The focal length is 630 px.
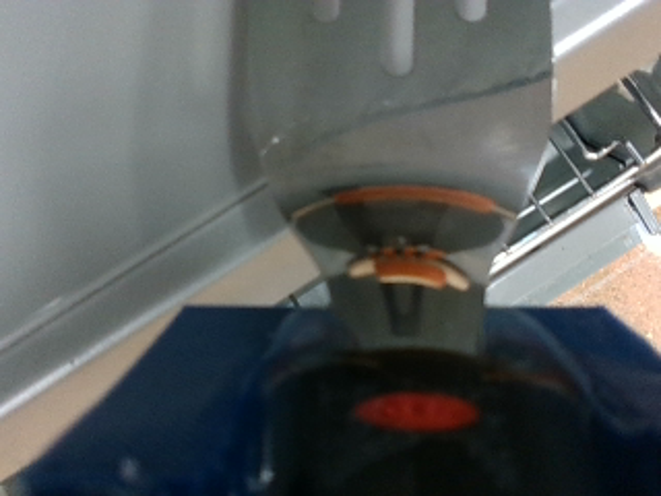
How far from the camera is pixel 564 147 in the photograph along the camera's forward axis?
263mm

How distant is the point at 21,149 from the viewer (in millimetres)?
113

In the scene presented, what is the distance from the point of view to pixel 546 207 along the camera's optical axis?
0.264 metres

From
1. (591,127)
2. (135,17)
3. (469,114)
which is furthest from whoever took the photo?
(591,127)

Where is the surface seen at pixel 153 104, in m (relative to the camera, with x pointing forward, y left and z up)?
(0.113, 0.033, 0.025)

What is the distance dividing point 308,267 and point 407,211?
3.3 cm

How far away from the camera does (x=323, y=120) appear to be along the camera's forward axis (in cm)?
9.5

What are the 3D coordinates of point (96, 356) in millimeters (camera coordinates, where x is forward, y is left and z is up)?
(110, 43, -19)

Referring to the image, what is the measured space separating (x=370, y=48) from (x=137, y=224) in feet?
0.164

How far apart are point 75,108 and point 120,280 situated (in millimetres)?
32

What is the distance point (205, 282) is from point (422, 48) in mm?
53

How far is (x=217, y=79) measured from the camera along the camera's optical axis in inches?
4.46

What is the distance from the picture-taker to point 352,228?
94 millimetres

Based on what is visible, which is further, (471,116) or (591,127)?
(591,127)

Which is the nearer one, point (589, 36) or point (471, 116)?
point (471, 116)

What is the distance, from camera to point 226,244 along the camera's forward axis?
4.34 inches

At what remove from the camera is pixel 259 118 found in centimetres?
9.8

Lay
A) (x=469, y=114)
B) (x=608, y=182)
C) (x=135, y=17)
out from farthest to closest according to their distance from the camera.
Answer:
1. (x=608, y=182)
2. (x=135, y=17)
3. (x=469, y=114)

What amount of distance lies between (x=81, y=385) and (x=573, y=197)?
21.2 centimetres

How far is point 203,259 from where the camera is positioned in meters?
0.110

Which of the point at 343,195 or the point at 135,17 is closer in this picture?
the point at 343,195

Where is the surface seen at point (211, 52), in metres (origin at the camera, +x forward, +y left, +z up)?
(0.114, 0.023, 0.035)

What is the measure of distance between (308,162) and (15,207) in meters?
0.055
